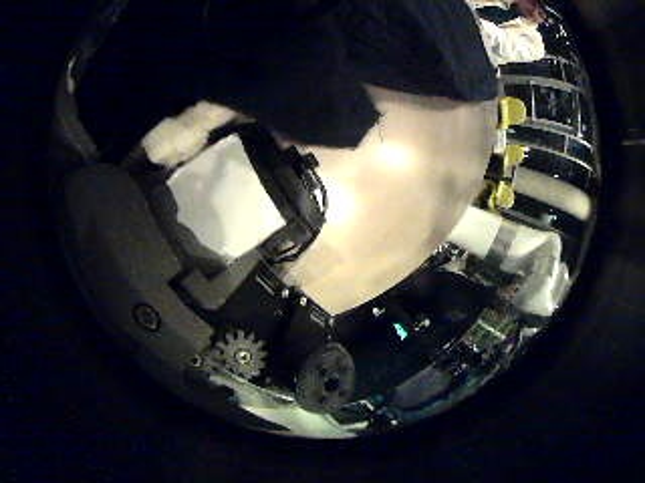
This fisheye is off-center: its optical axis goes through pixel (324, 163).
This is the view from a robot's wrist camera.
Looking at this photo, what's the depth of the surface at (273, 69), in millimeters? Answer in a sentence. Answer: Measured from the camera, the surface at (273, 69) is 58 millimeters away.
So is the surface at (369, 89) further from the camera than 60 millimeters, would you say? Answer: Yes
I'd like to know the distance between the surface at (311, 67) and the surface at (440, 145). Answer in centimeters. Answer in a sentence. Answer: The surface at (311, 67) and the surface at (440, 145) are 11.7 centimeters apart.
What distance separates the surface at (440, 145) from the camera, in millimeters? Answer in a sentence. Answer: The depth of the surface at (440, 145) is 109 millimeters.
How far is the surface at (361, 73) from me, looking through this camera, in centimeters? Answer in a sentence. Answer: From the lens, the surface at (361, 73) is about 7.3 centimeters away.
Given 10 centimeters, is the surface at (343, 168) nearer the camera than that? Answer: Yes
